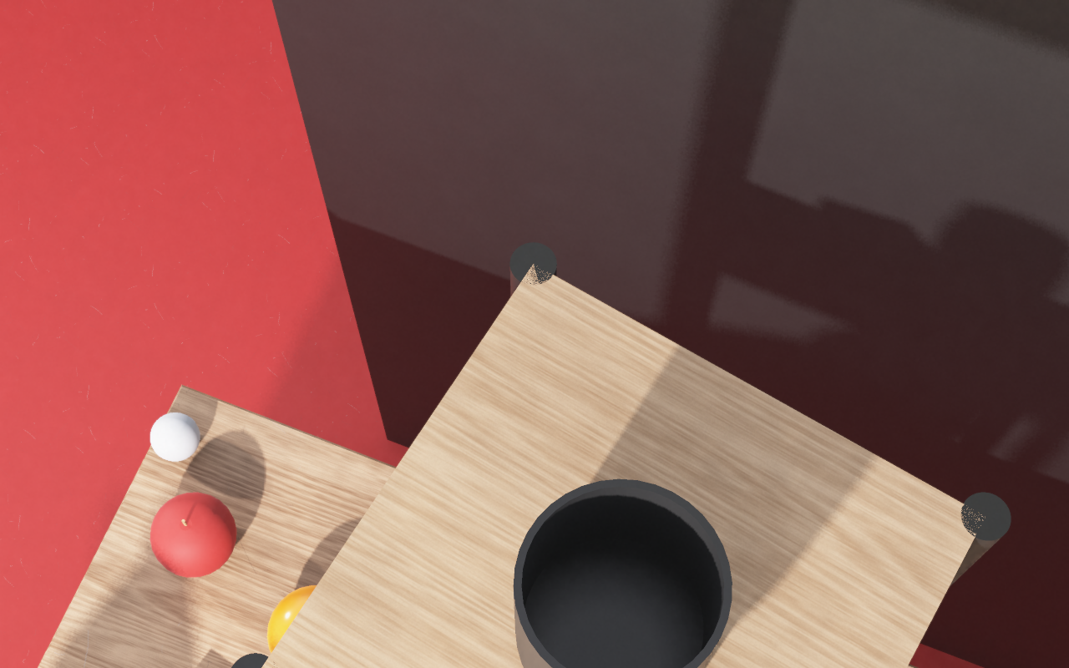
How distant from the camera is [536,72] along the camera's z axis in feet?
3.988

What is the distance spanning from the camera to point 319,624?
65.5 cm

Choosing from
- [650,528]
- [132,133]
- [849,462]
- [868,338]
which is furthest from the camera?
[132,133]

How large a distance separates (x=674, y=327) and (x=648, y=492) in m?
0.957

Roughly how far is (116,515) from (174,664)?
133mm

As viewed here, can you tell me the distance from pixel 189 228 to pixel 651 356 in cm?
182.2

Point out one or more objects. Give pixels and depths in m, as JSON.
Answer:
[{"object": "ball", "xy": [174, 437], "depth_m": 1.297}]

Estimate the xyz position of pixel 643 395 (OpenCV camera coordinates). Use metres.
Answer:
(0.047, 0.026, 0.693)

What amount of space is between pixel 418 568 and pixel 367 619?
0.097ft

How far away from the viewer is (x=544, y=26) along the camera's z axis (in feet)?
3.784

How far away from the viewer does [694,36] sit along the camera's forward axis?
1.092m

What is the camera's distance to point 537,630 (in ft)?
2.135

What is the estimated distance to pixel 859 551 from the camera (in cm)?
66.7

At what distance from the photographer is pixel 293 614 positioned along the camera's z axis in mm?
1215

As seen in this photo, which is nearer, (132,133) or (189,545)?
(189,545)

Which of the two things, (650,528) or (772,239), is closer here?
(650,528)

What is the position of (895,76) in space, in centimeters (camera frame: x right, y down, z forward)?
(23.4, -16.7, 104.6)

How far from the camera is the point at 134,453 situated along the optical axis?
90.12 inches
